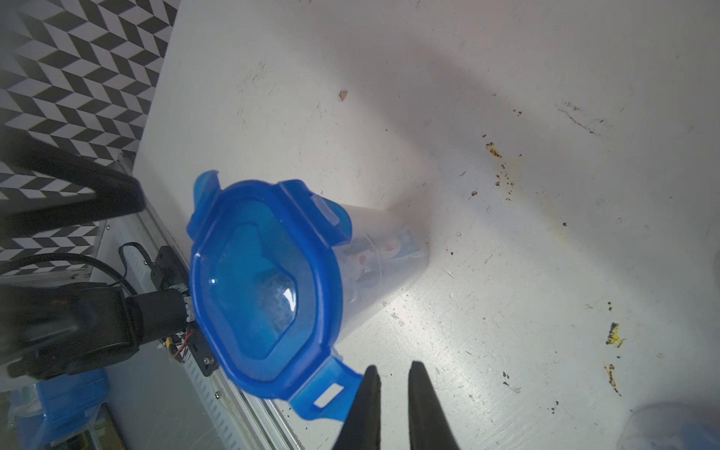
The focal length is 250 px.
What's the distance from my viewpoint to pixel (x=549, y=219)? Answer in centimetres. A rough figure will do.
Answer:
18 cm
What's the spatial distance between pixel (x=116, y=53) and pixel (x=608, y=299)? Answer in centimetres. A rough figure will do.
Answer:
67 cm
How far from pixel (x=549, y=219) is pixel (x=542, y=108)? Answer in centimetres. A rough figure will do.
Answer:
8 cm
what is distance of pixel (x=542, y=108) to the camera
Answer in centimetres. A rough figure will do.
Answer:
18 cm
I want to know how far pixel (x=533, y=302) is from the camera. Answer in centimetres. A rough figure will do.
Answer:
19 cm
